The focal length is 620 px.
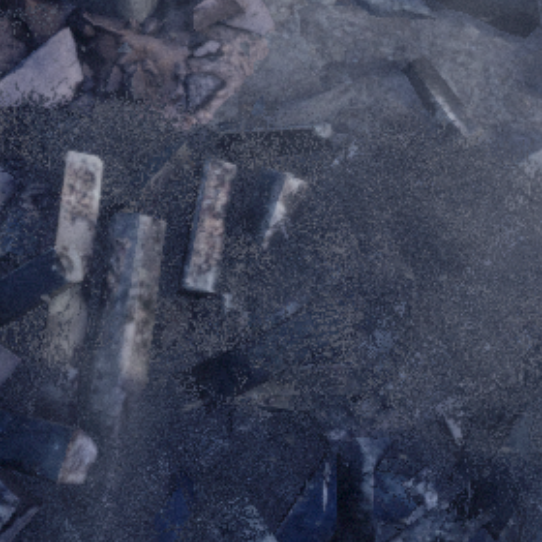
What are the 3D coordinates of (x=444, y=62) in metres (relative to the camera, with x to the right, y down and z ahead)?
(1.32, -1.66, 5.07)

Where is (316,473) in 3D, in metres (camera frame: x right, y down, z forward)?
(0.20, 1.02, 3.35)

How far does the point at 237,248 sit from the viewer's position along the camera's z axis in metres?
3.57

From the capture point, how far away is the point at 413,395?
354 centimetres

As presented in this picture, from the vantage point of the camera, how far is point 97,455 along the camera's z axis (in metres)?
3.02

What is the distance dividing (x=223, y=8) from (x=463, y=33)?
2.04 metres

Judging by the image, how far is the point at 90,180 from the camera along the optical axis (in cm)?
338

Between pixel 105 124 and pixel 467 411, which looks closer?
pixel 467 411

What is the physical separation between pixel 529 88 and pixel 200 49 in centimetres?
262

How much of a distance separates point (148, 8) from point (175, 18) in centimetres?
23

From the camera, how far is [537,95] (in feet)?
16.9

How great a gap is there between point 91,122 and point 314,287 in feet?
5.86

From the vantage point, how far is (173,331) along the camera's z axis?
11.2ft

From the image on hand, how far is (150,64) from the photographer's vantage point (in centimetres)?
432

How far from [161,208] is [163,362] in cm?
88

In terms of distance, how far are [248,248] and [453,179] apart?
1.56m

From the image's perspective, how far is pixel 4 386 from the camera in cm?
306

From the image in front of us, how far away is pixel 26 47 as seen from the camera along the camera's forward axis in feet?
14.1

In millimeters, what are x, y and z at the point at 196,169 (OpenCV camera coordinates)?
(-500, -665, 3936)

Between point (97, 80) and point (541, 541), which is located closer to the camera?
point (541, 541)

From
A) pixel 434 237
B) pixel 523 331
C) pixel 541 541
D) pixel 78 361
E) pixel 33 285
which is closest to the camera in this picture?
pixel 33 285

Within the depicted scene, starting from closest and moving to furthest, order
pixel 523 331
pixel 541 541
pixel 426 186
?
1. pixel 541 541
2. pixel 523 331
3. pixel 426 186

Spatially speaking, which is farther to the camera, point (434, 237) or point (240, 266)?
point (434, 237)
